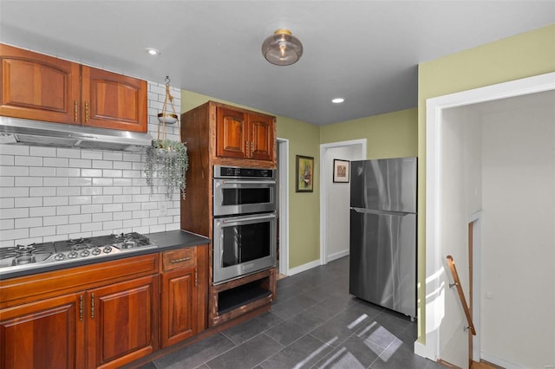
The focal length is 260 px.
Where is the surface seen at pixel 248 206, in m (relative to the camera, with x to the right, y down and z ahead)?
(-0.30, 0.23, 2.71)

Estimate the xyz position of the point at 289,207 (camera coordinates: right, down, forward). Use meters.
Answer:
(0.19, 0.37, 4.15)

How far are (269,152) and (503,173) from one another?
310cm

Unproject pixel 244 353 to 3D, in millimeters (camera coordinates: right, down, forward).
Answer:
(-289, 1470, 2246)

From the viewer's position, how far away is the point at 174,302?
2225 mm

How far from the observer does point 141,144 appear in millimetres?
2215

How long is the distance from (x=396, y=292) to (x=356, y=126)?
249 cm

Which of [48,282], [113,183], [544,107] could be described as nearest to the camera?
[48,282]

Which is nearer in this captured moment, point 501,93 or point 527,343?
point 501,93

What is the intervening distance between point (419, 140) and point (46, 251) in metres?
3.09

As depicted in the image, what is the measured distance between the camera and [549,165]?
3088mm

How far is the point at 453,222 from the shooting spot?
2.48 m

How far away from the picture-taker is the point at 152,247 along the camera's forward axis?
2.11 metres

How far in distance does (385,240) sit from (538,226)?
1.93 metres

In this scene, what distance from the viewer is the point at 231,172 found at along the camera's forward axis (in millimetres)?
2586

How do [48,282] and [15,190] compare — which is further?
[15,190]

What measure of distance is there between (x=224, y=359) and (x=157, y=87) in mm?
2671

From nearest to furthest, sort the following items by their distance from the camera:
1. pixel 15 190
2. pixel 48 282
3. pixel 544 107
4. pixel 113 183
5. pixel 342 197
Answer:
pixel 48 282 < pixel 15 190 < pixel 113 183 < pixel 544 107 < pixel 342 197

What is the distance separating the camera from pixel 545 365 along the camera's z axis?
3.13 meters

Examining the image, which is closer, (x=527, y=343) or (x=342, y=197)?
(x=527, y=343)

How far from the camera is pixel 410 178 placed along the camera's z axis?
280cm

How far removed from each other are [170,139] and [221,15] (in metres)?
1.48

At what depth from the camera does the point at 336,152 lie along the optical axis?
5.34m
